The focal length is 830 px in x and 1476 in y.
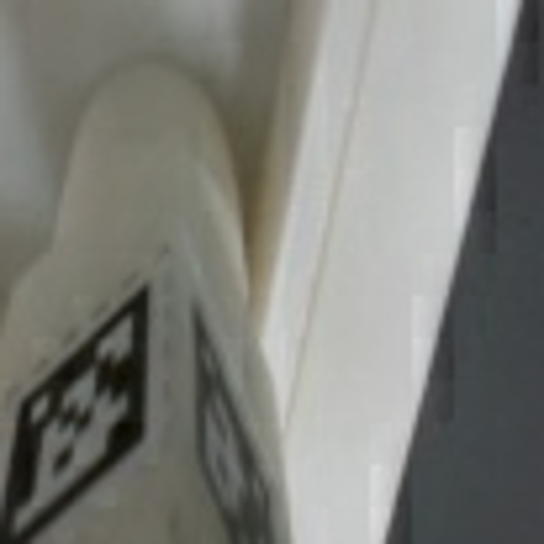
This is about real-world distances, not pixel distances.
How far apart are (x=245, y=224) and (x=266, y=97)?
0.046 feet

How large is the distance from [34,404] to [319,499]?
6.0 centimetres

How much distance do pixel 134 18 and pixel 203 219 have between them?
0.134ft

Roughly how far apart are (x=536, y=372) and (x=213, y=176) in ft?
0.262

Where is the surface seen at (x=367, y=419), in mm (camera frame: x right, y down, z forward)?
(16, 14, 142)

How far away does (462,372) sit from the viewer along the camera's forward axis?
0.176 meters

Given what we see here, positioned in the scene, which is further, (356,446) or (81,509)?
(356,446)

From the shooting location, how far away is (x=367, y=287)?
0.136 meters

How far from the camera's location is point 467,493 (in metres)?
0.183

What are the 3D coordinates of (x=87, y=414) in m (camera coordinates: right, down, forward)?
(-0.021, 0.009, 0.092)

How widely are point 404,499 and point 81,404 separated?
0.102 meters

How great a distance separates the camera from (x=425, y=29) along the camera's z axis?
4.99 inches

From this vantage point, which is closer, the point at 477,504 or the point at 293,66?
the point at 293,66

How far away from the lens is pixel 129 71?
148 millimetres

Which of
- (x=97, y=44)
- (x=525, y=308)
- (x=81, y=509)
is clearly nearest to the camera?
(x=81, y=509)

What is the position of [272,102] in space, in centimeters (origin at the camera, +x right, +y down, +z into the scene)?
(0.0, -1.8, 15.5)

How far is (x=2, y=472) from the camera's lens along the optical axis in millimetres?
95

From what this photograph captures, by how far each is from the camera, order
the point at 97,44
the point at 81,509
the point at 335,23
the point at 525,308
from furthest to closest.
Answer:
the point at 525,308 → the point at 97,44 → the point at 335,23 → the point at 81,509

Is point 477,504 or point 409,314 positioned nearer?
point 409,314

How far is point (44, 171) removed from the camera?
0.504 ft

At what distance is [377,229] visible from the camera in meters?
0.134

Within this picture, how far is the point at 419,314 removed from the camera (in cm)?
13.8
